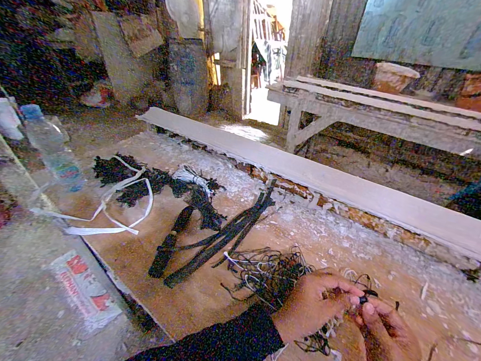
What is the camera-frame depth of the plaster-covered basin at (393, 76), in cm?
135.7
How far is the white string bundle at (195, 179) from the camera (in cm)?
64.0
